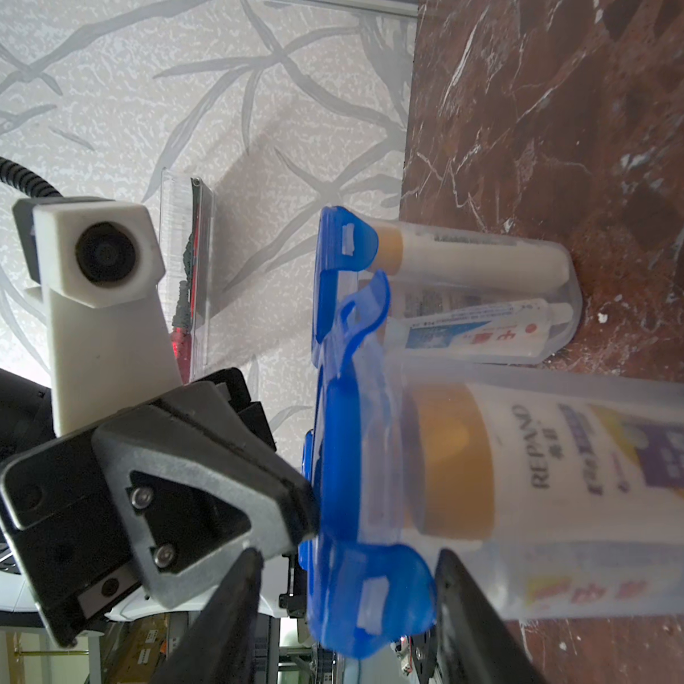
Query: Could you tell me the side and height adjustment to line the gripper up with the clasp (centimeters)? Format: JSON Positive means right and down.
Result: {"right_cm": 0.6, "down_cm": 0.7}
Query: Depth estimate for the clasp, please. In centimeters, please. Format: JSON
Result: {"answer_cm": 9.5}
